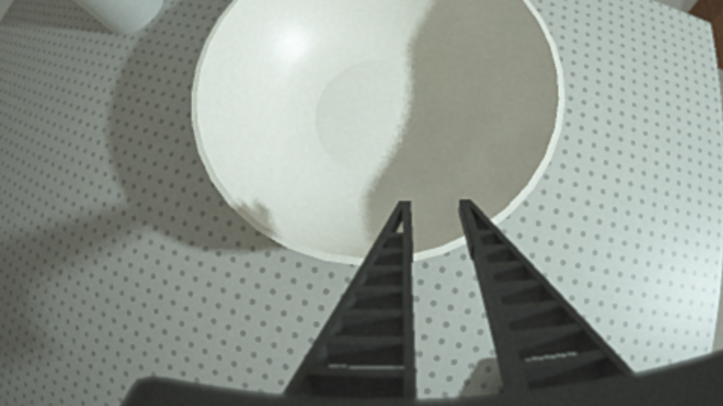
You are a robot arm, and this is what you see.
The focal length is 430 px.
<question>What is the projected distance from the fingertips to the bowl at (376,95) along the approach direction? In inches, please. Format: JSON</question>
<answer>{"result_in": 5}</answer>
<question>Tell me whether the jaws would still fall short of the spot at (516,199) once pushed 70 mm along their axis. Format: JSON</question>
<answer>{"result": false}</answer>
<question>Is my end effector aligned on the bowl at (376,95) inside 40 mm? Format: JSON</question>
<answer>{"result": true}</answer>
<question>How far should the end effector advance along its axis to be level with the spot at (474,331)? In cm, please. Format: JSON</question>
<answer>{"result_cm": 4}</answer>
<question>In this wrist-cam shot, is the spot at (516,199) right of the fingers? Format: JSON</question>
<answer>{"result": true}</answer>
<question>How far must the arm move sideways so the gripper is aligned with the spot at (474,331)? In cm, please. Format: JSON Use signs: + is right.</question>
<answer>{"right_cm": 3}</answer>
